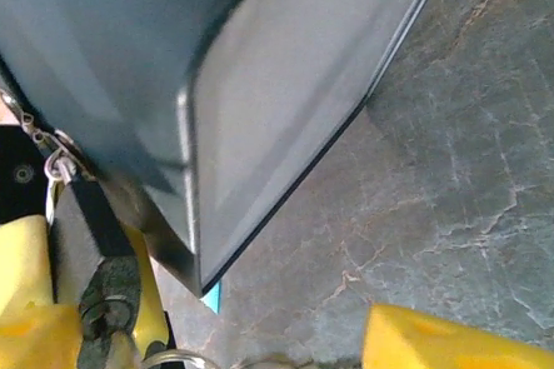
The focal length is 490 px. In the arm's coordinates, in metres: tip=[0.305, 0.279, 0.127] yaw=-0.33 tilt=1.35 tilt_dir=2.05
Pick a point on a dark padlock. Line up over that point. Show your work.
Dark padlock: pixel (100, 248)
Where the gripper would land: right of the picture
Gap right in the picture ≈ -0.003 m
Gap up in the picture ≈ 0.014 m
Picture right, in the arm's axes = (cos(yaw), sin(yaw)) = (cos(-0.33), sin(-0.33)) = (0.946, -0.324)
Picture up, in the arm's axes = (-sin(yaw), cos(yaw)) = (0.324, 0.946)
Move = gap right * picture right + gap up * picture up = -0.003 * (0.946, -0.324) + 0.014 * (0.324, 0.946) = (0.002, 0.014) m
Goal = tip + move = (0.305, 0.279) + (0.002, 0.014) = (0.307, 0.293) m
Length of the move = sqrt(0.002^2 + 0.014^2) = 0.014 m
Lined up already (within 0.02 m)? 0.014 < 0.02, so yes
